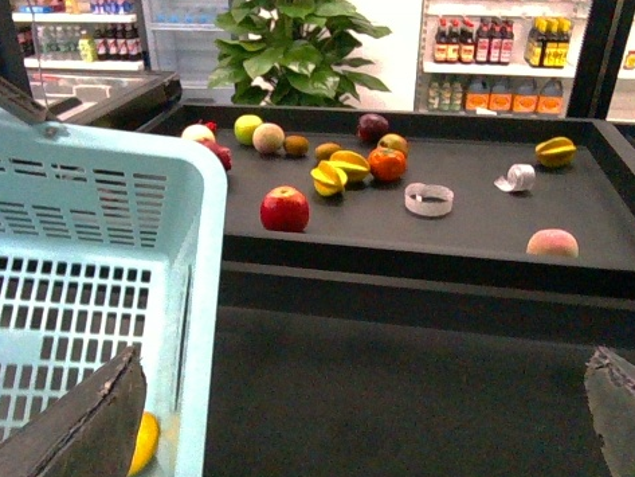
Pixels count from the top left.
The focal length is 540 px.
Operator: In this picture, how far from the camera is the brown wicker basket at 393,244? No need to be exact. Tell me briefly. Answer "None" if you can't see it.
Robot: None
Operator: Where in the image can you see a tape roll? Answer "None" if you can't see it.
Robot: 427,196
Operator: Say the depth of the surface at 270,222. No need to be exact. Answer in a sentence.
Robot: The picture puts the surface at 270,222 at a depth of 40 inches.
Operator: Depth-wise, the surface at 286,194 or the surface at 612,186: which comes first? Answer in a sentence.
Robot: From the camera's viewpoint, the closer of the surface at 286,194 and the surface at 612,186 is the surface at 286,194.
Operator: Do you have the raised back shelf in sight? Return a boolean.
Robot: true
